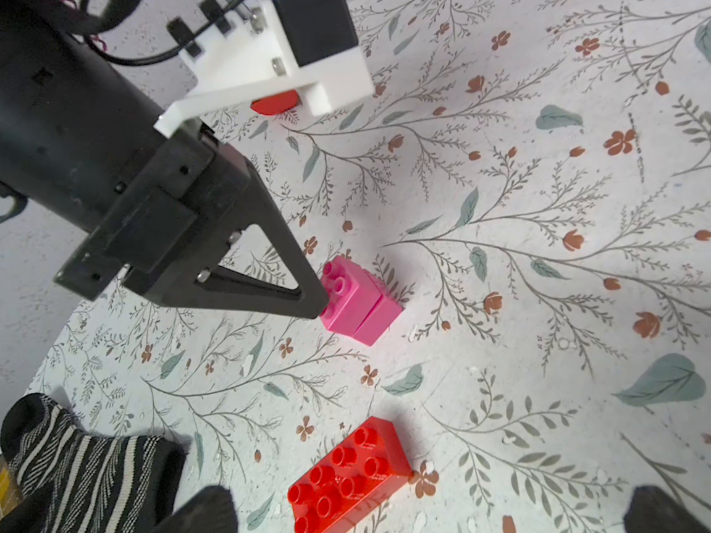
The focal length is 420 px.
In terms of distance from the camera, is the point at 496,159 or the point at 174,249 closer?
the point at 174,249

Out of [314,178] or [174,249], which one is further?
[314,178]

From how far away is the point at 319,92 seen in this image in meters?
0.188

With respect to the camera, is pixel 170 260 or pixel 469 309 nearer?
pixel 170 260

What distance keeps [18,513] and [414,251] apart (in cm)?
42.3

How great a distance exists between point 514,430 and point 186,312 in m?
0.338

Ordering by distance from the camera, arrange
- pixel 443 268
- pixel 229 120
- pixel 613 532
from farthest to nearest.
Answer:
pixel 229 120 → pixel 443 268 → pixel 613 532

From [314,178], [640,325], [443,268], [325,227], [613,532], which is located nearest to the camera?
[613,532]

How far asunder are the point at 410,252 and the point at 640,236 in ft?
0.458

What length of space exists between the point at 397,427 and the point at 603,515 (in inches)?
4.36

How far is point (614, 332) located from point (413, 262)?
13.2 centimetres

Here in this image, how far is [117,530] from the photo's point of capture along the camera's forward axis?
34.5 centimetres

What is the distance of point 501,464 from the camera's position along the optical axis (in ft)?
0.611

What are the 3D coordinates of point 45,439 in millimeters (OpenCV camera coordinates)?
(-314, 168, 494)

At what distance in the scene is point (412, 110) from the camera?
1.121 feet

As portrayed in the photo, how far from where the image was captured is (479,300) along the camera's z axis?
22.9 centimetres

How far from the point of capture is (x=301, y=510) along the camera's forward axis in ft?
0.745

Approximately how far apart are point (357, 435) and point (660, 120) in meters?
0.228

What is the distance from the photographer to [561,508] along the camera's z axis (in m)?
0.162

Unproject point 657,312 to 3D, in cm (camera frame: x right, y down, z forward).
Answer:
(13.7, 1.9, 16.6)

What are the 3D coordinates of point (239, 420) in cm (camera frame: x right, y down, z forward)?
(-8.1, 10.4, 31.9)

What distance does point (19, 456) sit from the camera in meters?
0.506

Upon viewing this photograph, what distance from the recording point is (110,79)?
0.550 ft
